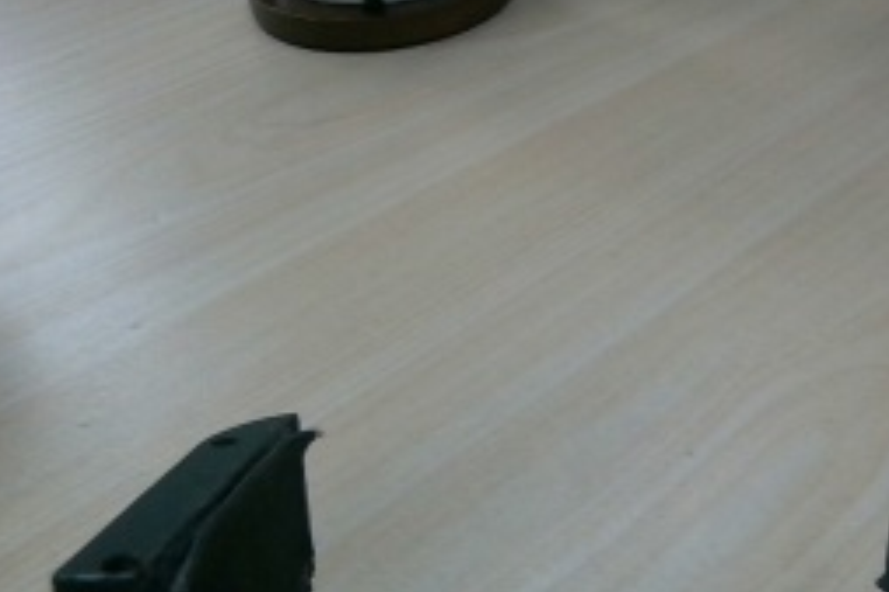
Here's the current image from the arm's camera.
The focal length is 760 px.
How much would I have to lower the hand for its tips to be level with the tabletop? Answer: 3.5 cm
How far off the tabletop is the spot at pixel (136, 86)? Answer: 0.0 cm
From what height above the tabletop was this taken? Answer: 12.6 cm
